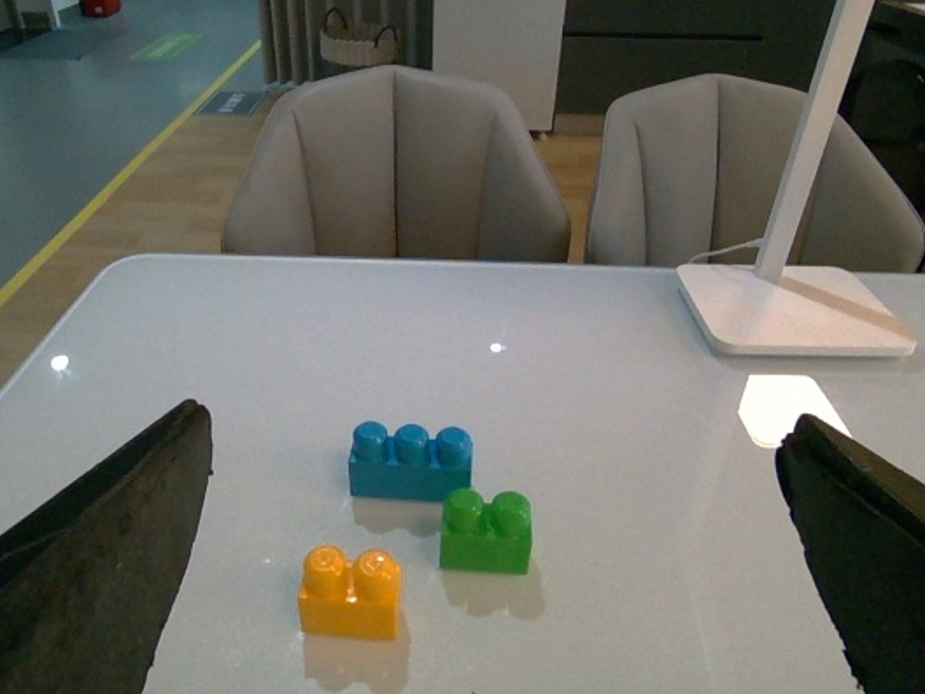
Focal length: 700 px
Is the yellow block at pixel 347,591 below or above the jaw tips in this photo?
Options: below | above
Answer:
below
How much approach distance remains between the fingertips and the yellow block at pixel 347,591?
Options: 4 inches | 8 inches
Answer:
8 inches
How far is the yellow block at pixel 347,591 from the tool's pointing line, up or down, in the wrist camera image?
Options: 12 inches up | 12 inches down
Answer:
12 inches down
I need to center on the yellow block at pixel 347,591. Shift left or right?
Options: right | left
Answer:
left
